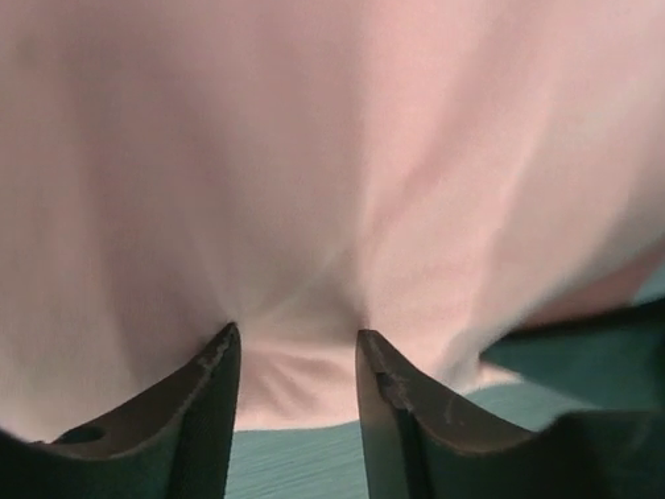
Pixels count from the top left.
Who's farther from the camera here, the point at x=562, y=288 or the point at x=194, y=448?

The point at x=562, y=288.

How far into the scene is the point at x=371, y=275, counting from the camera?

17 cm.

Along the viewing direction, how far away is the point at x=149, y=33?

11 cm.

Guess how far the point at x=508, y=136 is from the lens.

16 cm.

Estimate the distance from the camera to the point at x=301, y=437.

21 cm.

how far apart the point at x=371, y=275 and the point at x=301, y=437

8 cm.

